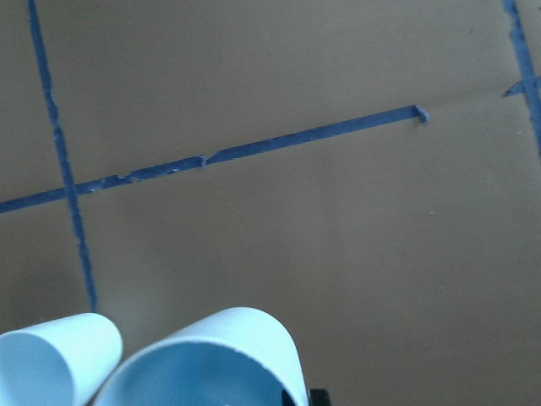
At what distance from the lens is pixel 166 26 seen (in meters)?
0.338

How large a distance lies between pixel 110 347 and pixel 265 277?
0.137m

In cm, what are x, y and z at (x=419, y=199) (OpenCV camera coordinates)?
(11.9, -0.2, 31.4)

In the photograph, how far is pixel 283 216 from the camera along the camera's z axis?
326 millimetres

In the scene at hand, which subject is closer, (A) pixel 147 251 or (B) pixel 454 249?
(B) pixel 454 249

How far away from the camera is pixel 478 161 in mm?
308

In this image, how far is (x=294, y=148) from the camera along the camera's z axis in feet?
1.067

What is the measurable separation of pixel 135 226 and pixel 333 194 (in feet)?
0.568

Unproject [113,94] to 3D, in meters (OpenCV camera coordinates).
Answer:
(-0.139, -0.094, 0.343)

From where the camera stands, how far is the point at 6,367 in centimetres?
27.3

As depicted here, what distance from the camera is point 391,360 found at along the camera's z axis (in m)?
0.316

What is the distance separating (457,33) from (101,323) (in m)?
0.374

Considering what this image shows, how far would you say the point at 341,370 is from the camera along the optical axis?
12.64 inches

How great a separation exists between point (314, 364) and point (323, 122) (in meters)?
0.201

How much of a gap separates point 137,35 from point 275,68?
0.126 meters

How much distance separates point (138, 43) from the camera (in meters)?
0.341

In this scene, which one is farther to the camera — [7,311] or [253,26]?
[7,311]

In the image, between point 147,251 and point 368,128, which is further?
point 147,251

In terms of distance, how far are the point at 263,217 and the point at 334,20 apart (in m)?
0.173

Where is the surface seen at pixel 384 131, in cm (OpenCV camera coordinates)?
(9.1, -5.7, 31.7)

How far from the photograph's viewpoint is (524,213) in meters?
0.304
